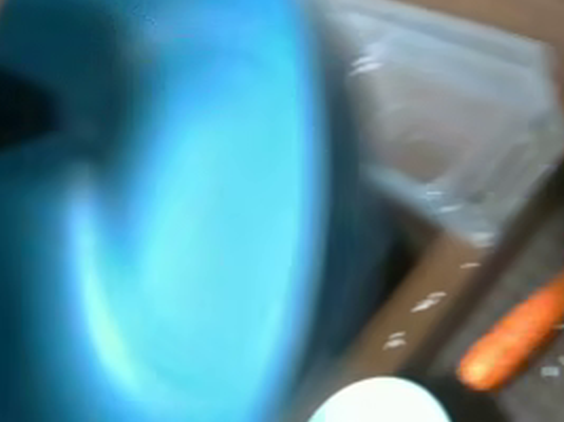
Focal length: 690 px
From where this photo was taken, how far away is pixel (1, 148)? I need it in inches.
11.0

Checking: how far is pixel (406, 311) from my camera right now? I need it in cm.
52.3

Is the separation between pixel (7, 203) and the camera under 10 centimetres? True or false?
false

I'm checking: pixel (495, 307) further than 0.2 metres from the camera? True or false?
true

